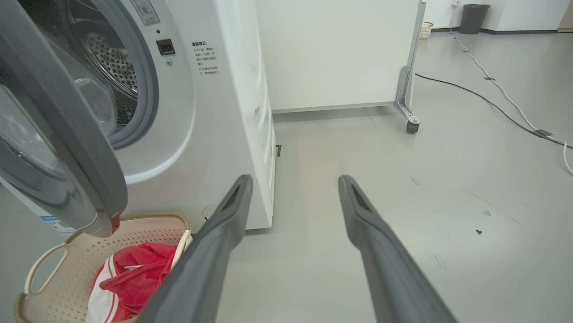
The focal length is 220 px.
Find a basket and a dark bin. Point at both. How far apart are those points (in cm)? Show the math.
Basket: pixel (56, 304), depth: about 38.3 cm
Dark bin: pixel (472, 19), depth: about 232.0 cm
Gap across the image: about 310.4 cm
Depth gap = 232.0 - 38.3 = 193.7 cm
Straight-line distance = sqrt(gap across the image^2 + depth gap^2) = sqrt(310.4^2 + 193.7^2) = 365.9 cm
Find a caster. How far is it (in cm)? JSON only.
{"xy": [412, 127], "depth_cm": 88.5}
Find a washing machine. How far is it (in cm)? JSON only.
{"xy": [164, 108], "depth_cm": 36.7}
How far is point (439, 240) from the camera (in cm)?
52.2
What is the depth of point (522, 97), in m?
1.083
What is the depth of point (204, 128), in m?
0.371
